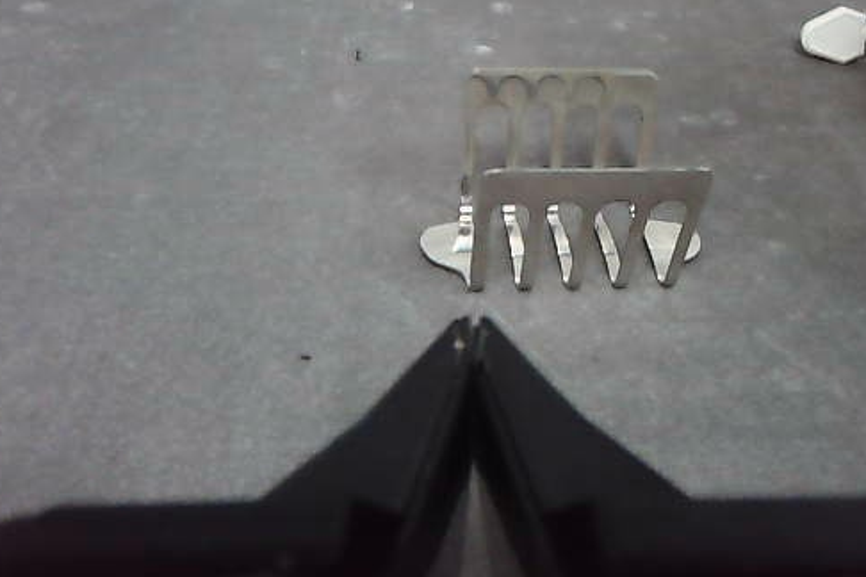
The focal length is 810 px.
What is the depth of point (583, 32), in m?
0.526
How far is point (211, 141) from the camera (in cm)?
39.2
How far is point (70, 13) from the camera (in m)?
0.515
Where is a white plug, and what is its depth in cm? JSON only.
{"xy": [836, 36], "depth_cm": 50.3}
